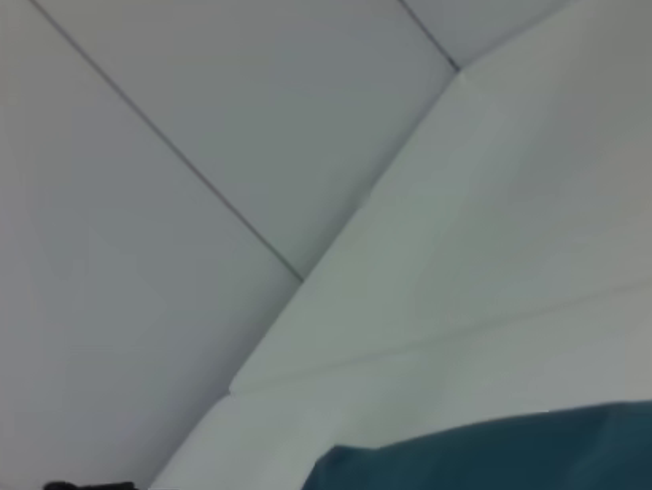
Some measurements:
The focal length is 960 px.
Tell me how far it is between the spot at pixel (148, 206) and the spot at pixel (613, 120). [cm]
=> That's roughly 50.5 centimeters.
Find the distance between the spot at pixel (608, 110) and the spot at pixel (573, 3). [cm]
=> It's about 40.3 centimeters.
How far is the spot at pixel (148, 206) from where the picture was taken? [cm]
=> 106.9 centimeters from the camera.
